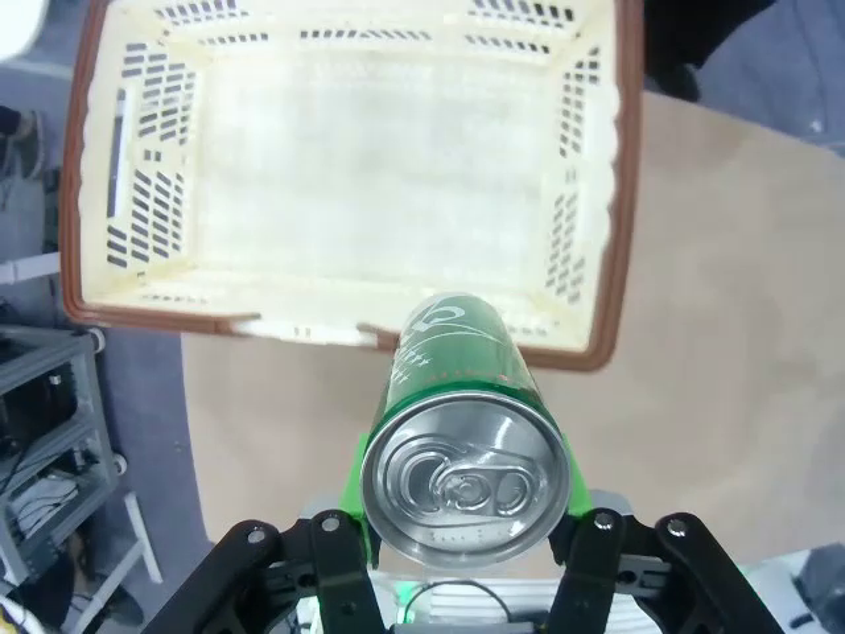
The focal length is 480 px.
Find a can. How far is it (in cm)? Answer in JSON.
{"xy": [468, 478], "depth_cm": 10.5}
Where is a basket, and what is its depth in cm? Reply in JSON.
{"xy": [292, 171], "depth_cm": 45.3}
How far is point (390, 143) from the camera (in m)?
0.445
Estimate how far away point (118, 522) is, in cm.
161.2
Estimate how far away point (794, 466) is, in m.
0.513
